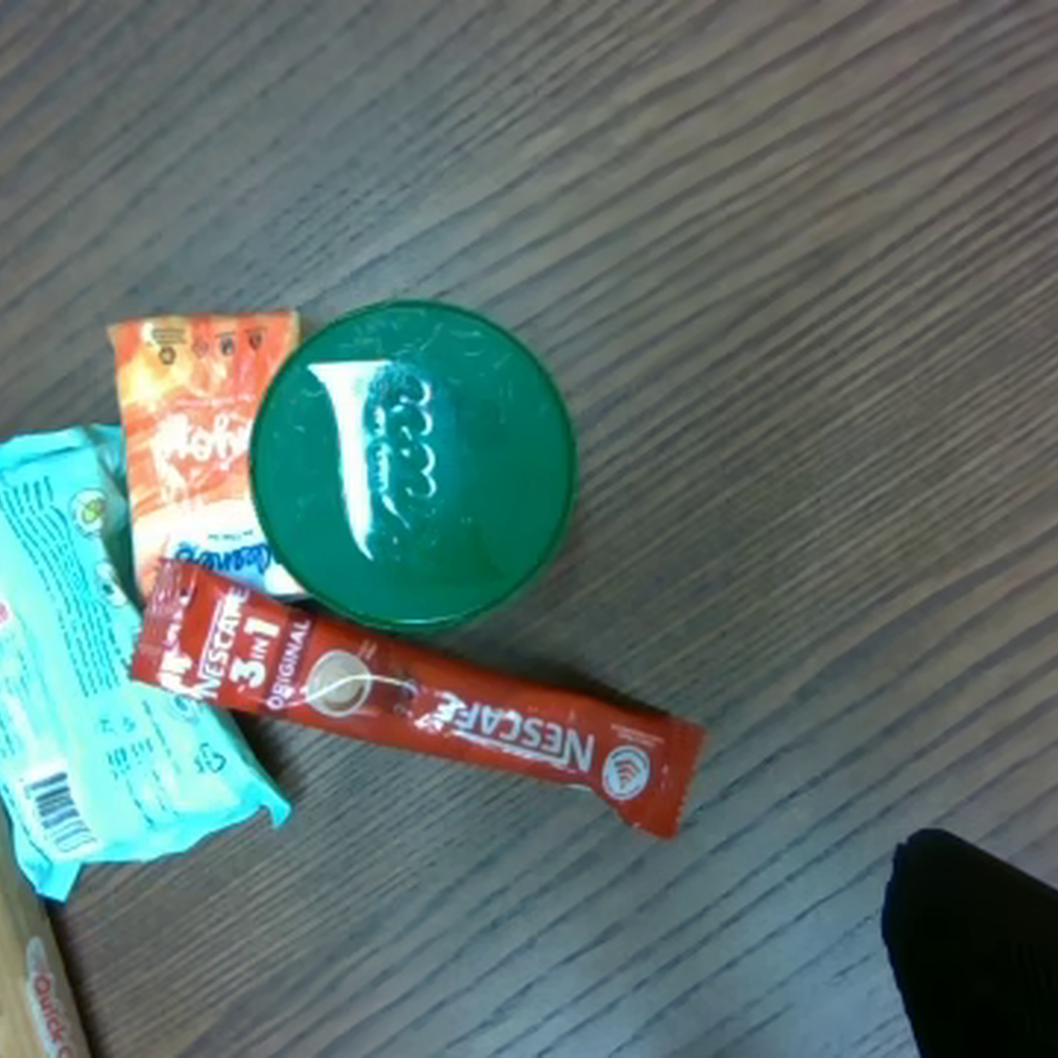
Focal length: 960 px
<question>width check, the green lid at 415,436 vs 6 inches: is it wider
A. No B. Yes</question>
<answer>A.</answer>
